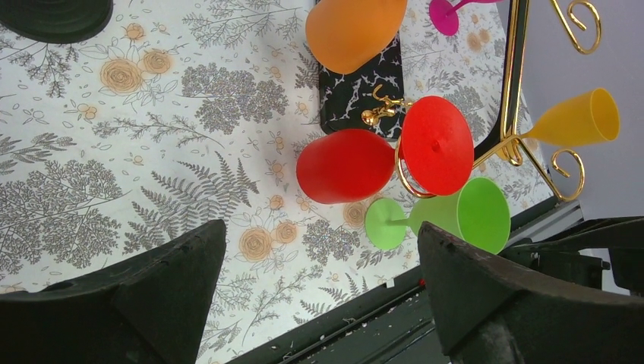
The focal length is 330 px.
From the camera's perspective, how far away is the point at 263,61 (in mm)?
430

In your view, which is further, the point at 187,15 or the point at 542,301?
the point at 187,15

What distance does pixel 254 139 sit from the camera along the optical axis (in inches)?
16.12

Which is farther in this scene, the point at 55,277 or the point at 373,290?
the point at 373,290

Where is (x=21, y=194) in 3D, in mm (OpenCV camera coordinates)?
(-281, 8, 300)

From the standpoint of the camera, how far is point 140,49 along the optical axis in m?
0.36

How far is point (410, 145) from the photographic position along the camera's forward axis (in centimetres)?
23.0

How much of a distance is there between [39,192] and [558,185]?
2.981ft

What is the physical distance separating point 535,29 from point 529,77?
0.10 m

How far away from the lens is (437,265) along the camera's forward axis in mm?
121

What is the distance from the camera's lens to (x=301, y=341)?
0.41 m

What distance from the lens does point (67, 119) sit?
32.4cm

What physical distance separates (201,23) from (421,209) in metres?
0.35

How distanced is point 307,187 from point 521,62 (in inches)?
9.20

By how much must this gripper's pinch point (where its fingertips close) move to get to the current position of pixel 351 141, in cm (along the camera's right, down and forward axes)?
(2.8, -6.0, 16.0)

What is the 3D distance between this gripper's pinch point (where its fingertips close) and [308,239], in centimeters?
28.0

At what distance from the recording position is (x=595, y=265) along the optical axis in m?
0.43

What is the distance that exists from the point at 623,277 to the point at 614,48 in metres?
0.56

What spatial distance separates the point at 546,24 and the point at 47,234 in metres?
0.91

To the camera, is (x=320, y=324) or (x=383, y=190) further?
(x=383, y=190)

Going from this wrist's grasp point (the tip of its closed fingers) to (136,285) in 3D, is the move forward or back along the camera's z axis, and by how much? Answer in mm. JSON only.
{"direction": "back", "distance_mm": 70}

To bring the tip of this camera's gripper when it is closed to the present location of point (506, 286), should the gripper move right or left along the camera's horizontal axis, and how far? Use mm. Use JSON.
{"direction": "right", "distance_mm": 45}

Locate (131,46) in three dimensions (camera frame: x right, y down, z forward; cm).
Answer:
(-21.4, -15.5, 36.0)

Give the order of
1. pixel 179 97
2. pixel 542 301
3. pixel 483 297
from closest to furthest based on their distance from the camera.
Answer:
1. pixel 542 301
2. pixel 483 297
3. pixel 179 97

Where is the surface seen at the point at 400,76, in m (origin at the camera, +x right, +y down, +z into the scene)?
(0.121, -0.172, 0.510)

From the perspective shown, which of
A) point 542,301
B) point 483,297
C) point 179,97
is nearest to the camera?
point 542,301

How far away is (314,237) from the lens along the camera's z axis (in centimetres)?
42.8
